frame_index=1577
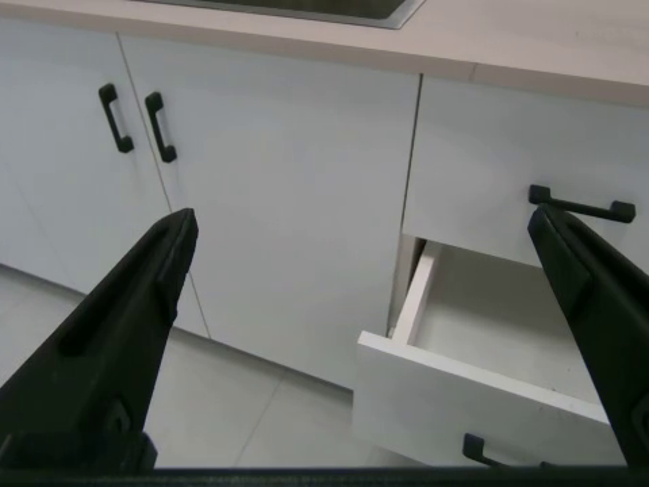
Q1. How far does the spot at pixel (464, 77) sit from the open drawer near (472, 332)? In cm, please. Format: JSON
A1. {"value_cm": 40.5}

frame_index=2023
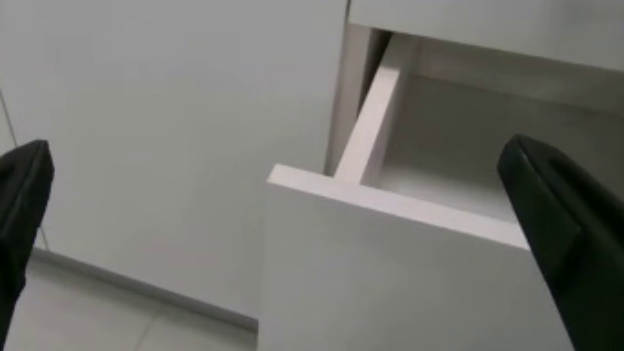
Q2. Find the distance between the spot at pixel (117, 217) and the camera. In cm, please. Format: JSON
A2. {"value_cm": 71.2}

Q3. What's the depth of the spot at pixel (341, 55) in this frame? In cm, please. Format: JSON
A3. {"value_cm": 51.4}

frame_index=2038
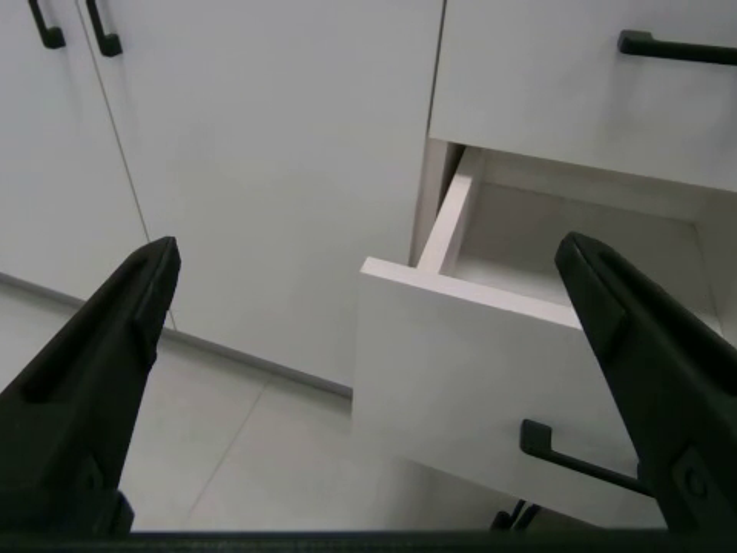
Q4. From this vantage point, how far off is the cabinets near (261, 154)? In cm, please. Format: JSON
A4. {"value_cm": 56.0}

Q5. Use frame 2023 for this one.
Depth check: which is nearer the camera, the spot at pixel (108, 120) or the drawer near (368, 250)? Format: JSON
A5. {"value": "drawer near (368, 250)"}

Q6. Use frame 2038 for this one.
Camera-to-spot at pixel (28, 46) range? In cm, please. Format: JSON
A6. {"value_cm": 56.9}

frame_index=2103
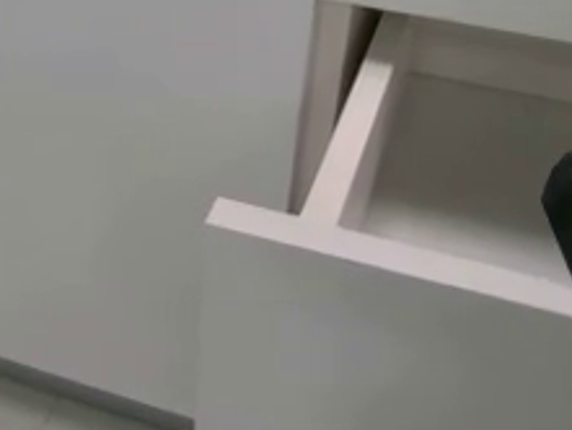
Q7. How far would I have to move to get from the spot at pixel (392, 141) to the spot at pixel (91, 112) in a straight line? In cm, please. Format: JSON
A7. {"value_cm": 23.9}

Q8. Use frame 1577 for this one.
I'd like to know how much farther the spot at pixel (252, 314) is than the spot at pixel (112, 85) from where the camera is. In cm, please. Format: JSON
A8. {"value_cm": 22.2}

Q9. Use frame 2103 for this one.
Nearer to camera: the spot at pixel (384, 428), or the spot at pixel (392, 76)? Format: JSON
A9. {"value": "spot at pixel (384, 428)"}

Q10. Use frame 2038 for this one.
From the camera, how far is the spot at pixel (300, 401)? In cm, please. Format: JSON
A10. {"value_cm": 84.6}

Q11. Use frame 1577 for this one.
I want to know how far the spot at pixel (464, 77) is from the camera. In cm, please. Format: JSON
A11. {"value_cm": 42.3}

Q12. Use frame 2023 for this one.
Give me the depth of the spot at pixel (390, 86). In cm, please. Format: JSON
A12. {"value_cm": 49.4}

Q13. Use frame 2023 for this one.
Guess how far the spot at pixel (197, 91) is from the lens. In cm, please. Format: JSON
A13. {"value_cm": 57.3}

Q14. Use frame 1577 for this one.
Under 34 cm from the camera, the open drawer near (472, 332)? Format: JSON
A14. {"value": false}

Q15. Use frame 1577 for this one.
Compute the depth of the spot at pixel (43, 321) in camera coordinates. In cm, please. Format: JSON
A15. {"value_cm": 110.5}

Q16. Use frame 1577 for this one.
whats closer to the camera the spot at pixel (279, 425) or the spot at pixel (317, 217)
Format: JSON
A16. {"value": "spot at pixel (317, 217)"}

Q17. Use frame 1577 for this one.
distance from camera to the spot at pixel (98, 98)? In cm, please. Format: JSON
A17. {"value_cm": 64.6}

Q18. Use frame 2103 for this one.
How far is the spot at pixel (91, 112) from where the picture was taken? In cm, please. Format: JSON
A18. {"value_cm": 58.5}

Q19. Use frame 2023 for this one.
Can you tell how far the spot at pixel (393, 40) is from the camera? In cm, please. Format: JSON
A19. {"value_cm": 52.6}

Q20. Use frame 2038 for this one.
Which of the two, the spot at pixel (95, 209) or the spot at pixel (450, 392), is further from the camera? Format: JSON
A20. {"value": "spot at pixel (95, 209)"}

